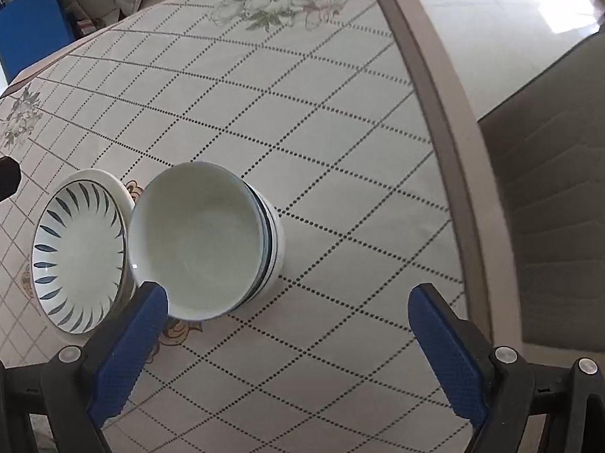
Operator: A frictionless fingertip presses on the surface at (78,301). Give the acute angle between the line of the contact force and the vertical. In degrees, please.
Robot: ~13°
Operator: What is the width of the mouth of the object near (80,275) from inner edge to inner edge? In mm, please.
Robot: ~176 millimeters
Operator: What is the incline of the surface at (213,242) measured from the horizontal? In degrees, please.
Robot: ~15°
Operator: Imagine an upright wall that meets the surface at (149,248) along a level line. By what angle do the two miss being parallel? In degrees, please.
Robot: ~18°
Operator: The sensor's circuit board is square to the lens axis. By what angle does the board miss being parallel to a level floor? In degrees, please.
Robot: ~13°
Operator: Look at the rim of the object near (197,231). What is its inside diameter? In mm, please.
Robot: ~106 millimeters
